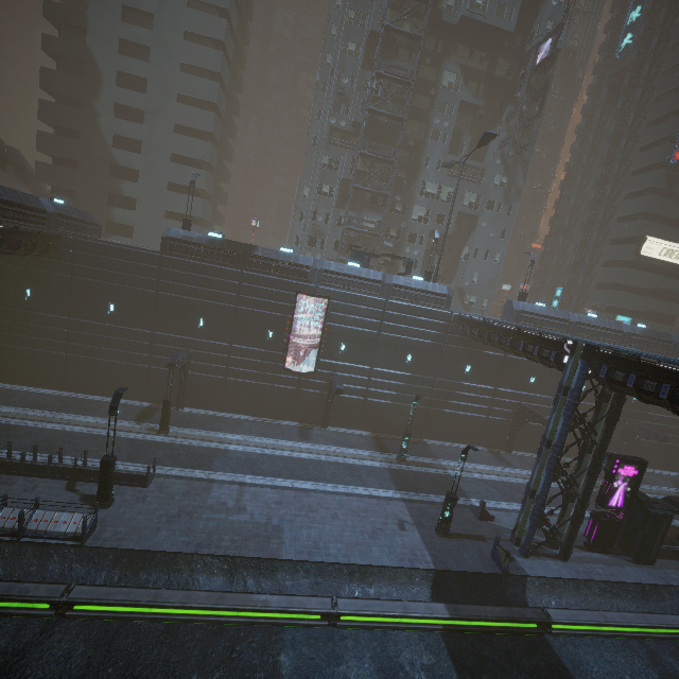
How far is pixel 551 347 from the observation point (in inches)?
759

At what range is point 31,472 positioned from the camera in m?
17.1

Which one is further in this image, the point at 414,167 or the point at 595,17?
the point at 595,17

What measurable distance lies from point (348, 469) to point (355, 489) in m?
2.27

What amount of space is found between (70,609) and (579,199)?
69867 mm

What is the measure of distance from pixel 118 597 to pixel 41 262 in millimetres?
23678

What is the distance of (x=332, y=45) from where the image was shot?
39.7 m

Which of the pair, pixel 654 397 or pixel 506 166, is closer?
pixel 654 397

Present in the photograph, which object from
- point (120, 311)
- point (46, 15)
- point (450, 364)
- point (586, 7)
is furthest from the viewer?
point (586, 7)

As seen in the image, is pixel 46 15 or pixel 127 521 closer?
pixel 127 521

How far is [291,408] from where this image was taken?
2948 cm

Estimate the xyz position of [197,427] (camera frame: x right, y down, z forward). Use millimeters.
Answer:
(-10593, 6546, 25391)

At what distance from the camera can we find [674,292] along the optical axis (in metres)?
46.1

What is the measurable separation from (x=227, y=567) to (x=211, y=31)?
156 feet

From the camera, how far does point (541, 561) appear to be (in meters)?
18.4

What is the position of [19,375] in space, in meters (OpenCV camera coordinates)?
(-24.66, 2.74, 26.17)

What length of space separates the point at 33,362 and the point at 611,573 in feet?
134

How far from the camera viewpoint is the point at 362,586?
1549cm

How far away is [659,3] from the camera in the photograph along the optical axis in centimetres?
4459

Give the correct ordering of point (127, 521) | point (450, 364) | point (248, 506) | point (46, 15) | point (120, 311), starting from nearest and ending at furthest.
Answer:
1. point (127, 521)
2. point (248, 506)
3. point (120, 311)
4. point (450, 364)
5. point (46, 15)

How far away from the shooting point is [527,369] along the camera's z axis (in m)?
31.7

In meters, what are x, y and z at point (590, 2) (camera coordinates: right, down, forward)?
(46.49, -62.41, 62.91)

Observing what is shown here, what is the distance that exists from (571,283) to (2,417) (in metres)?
66.1
